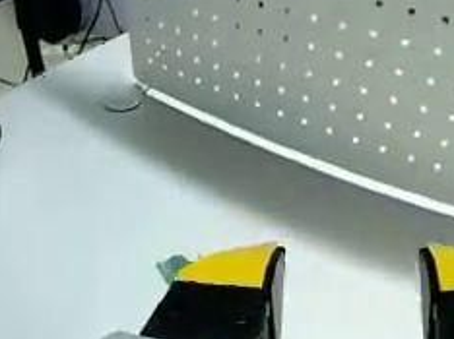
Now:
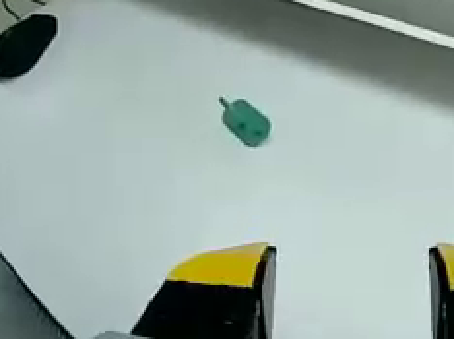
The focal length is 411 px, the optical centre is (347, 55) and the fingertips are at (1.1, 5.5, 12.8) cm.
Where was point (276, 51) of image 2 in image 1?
[214, 192]
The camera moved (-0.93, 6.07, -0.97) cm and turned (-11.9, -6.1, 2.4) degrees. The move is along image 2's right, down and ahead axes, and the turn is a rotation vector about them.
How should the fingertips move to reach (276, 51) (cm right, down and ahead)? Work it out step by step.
In image 1: (214, 192)
Lens distortion: too large to triangulate
Depth ~ 37.6 cm
Right of the camera = (x - centre x) * depth / focal length = (276 - 347) * 37.6 / 411 = -6.5 cm
Down from the camera = (y - centre y) * depth / focal length = (51 - 55) * 37.6 / 411 = -0.4 cm
Offset = (right, down, depth) - fingertips = (-6.5, -0.4, 37.6) - (1.1, 5.5, 12.8) = (-7.6, -5.9, 24.8) cm
Between the fingers? no
